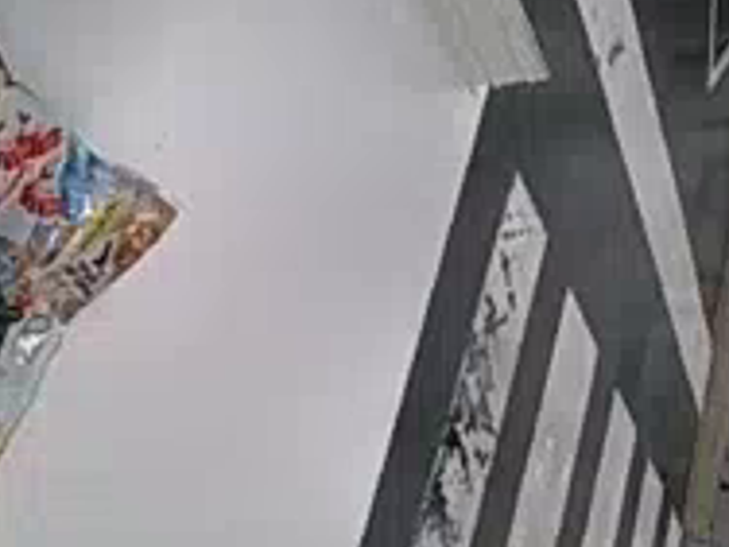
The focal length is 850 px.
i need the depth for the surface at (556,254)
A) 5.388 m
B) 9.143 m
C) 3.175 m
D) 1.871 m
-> C)
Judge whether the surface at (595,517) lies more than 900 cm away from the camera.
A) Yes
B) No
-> B)
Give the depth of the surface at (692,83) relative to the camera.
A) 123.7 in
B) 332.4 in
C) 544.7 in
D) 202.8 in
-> D)
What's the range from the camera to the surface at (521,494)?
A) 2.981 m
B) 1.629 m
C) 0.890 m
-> A)
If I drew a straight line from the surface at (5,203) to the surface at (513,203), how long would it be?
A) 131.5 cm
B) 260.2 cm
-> B)
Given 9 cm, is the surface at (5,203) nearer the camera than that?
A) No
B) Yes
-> A)
